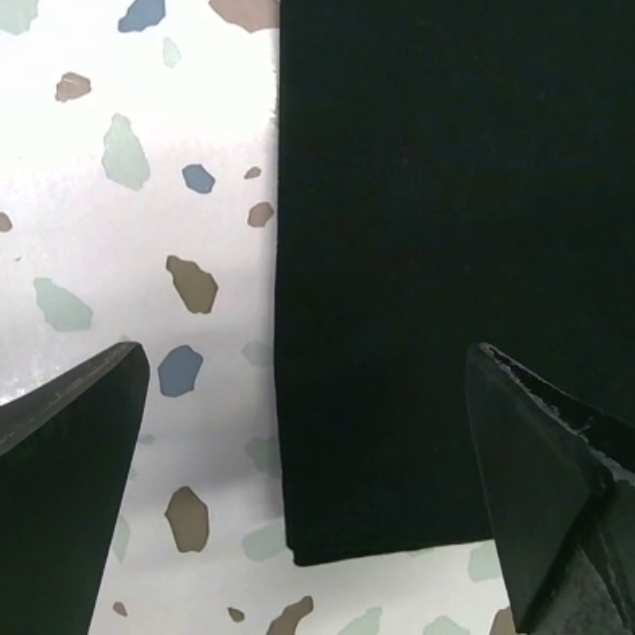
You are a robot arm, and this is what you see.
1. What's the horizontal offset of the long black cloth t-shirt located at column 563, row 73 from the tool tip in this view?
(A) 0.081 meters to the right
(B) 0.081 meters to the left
A
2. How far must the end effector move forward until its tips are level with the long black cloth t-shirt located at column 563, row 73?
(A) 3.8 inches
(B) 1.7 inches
A
